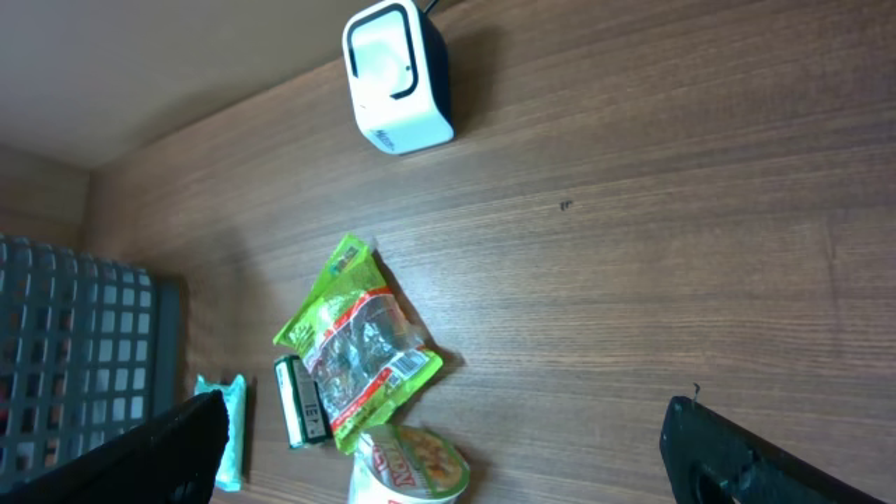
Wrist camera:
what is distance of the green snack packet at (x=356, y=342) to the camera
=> 0.435 m
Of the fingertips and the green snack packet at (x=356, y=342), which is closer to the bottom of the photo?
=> the fingertips
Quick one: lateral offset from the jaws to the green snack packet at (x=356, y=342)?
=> left: 0.086 m
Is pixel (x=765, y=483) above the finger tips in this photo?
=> no
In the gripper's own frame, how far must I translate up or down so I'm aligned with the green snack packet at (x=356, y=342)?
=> down: 0.189 m
